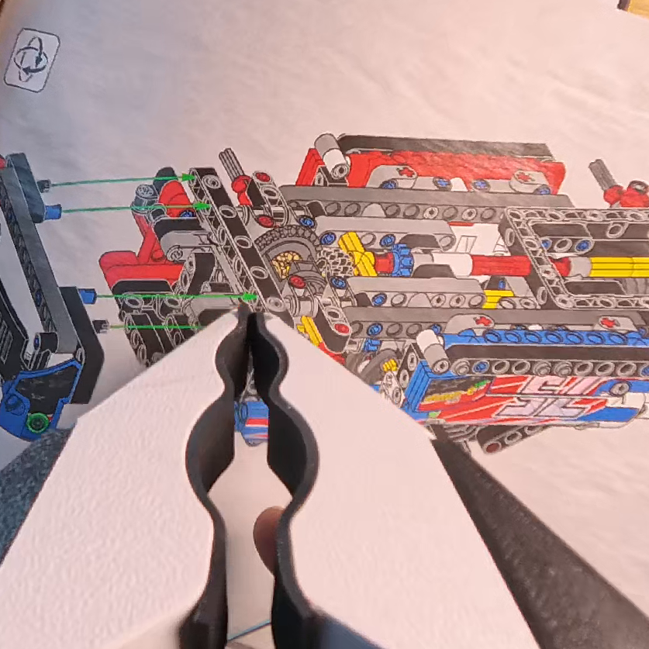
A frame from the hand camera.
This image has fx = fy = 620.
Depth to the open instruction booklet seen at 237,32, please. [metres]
About 0.165 metres
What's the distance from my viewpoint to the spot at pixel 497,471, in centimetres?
About 16.3 centimetres
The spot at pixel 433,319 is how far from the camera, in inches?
About 6.4 inches
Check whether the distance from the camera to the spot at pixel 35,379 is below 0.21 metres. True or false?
True
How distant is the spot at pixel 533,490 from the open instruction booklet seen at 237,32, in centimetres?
About 13.9 centimetres
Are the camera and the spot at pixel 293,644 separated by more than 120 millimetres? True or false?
False
